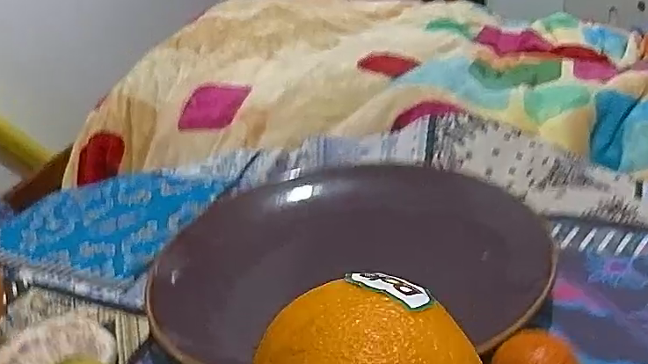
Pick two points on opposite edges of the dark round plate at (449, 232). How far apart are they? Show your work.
Actual span ≈ 19.2 cm
Opposite edges: (149, 284), (553, 247)
Span in pixels = √((553 − 149)² + (284 − 247)²) = 406 px
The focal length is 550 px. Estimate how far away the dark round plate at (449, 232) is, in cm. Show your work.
Depth = focal length × actual span ÷ span in pixels = 550 × 19.2 ÷ 406 = 26.0 cm
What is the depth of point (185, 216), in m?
0.35
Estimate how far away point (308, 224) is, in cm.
30.5
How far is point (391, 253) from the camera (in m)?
0.28
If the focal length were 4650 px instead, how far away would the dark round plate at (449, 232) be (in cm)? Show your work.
Depth = focal length × actual span ÷ span in pixels = 4650 × 19.2 ÷ 406 = 219.9 cm
